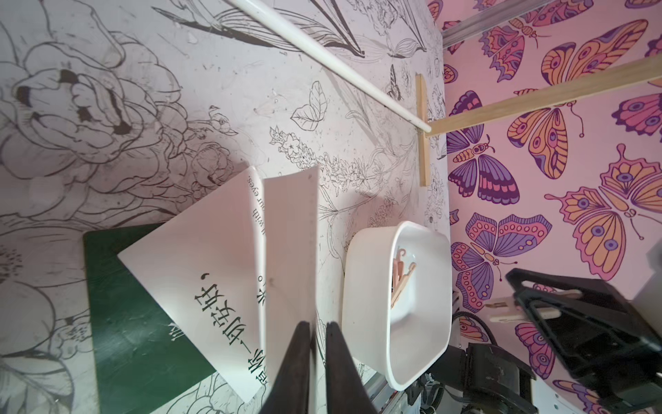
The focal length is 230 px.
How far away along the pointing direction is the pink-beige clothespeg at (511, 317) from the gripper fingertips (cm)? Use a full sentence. Measured along the approach axis, the fingertips are short of the pink-beige clothespeg at (511, 317) by 10.5 centimetres.
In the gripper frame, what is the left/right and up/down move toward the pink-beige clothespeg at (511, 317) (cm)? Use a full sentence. To line the gripper up with the pink-beige clothespeg at (511, 317) in its own frame, it should move 20.2 centimetres right and 12.4 centimetres down.
